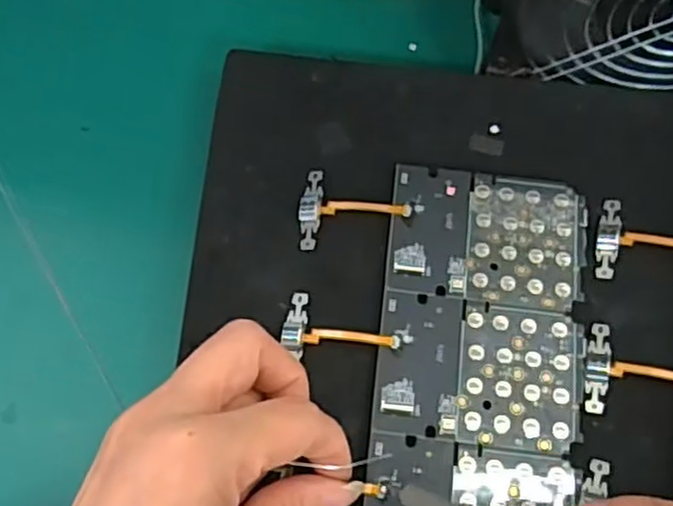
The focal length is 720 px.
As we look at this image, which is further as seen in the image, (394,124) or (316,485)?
(394,124)

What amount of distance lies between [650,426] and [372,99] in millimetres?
176

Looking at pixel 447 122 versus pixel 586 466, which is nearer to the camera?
pixel 586 466

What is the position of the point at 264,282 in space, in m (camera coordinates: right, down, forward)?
(-0.030, 0.012, 0.291)

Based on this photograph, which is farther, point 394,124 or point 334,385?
point 394,124

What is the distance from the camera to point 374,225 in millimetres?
297

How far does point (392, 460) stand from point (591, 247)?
121mm

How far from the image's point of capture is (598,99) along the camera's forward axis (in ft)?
1.07

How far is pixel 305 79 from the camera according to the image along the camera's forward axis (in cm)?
32.1

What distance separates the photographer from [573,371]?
0.918 feet

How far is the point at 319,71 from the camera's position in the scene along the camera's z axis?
32.3cm

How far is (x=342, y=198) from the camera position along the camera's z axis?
0.30 meters

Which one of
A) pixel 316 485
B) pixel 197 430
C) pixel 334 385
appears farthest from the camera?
pixel 334 385

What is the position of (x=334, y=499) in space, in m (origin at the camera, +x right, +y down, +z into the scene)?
(-0.001, 0.086, 0.248)

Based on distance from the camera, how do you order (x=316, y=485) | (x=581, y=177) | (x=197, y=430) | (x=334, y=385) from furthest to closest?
1. (x=581, y=177)
2. (x=334, y=385)
3. (x=316, y=485)
4. (x=197, y=430)

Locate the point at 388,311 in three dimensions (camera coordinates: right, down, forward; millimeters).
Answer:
(21, 23, 285)

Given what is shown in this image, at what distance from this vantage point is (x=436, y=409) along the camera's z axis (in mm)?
273

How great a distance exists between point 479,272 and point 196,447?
0.14 m

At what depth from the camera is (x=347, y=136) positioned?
311mm

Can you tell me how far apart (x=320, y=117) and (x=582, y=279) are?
0.426 feet

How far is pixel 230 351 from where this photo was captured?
23.1 cm

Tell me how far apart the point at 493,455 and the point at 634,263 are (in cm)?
10.0
